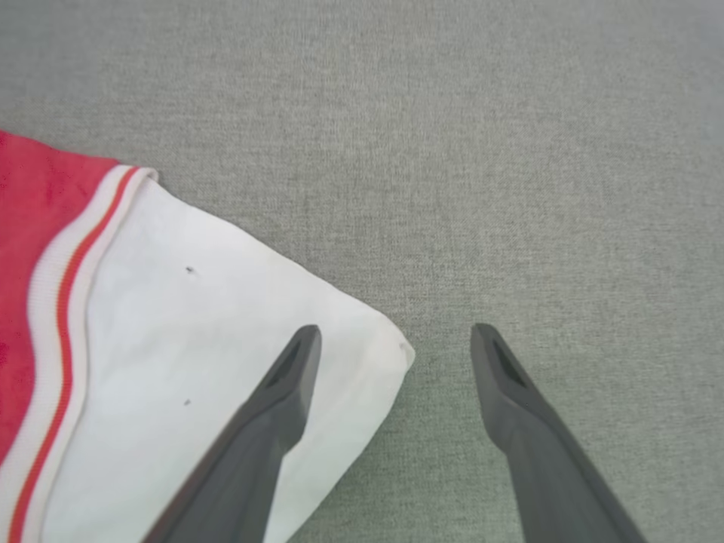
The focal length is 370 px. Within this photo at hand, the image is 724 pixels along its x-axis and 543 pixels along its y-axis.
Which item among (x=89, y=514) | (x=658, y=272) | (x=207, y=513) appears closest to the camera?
(x=207, y=513)

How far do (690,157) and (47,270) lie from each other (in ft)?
0.999

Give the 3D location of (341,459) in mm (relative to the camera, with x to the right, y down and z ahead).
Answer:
(-7, 65, 128)

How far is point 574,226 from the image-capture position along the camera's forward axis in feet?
0.530

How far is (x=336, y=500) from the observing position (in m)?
0.126

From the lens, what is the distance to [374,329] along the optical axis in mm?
138

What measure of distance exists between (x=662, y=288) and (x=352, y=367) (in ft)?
0.470

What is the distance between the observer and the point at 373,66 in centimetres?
18.4

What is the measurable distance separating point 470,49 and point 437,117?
0.055m

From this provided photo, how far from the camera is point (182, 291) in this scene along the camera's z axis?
5.47 inches

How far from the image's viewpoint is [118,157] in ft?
0.514

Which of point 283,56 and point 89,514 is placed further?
point 283,56

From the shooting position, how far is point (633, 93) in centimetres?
19.9

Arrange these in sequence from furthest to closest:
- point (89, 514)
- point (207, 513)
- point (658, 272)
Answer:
point (658, 272)
point (89, 514)
point (207, 513)

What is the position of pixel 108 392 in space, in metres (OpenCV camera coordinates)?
(-0.086, 0.041, 0.130)

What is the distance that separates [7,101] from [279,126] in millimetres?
120

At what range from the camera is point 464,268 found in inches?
5.91

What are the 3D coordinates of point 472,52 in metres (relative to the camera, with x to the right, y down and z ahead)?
(0.060, -0.119, 0.195)

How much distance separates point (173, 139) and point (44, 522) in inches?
5.70

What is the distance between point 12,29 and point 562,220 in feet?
0.924

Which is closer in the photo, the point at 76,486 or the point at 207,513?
the point at 207,513

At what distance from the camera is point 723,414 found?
0.141 m
